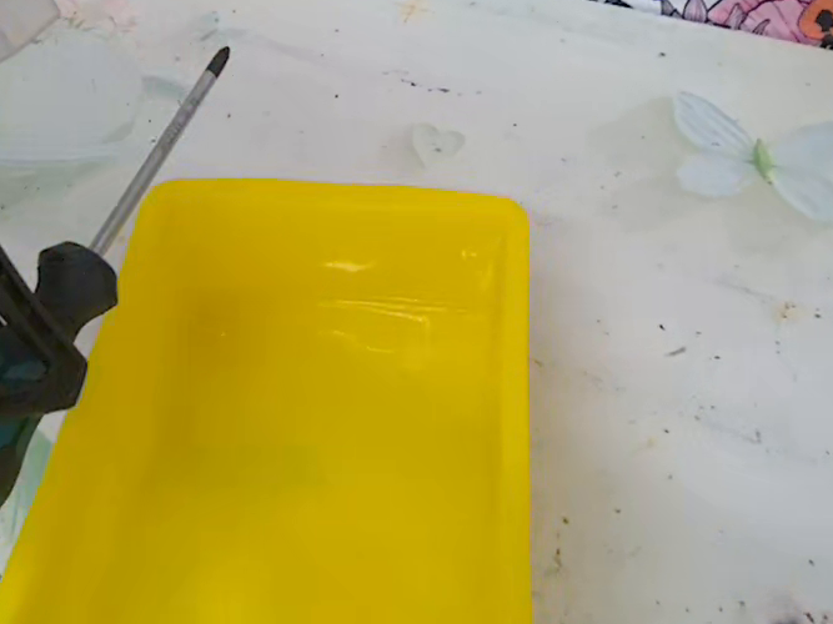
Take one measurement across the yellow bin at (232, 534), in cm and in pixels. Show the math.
Real size ≈ 17.7 cm
Opposite edges: (26, 523), (529, 551)
Size in pixels = √((529 − 26)² + (551 − 523)²) = 504 px
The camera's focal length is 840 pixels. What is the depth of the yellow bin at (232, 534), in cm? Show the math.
Depth = focal length × real size / size in pixels = 840 × 17.7 / 504 = 29.5 cm
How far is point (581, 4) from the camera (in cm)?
60.4
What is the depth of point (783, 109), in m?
0.518
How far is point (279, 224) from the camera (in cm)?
40.7
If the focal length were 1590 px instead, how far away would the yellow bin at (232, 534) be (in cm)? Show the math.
Depth = focal length × real size / size in pixels = 1590 × 17.7 / 504 = 55.8 cm
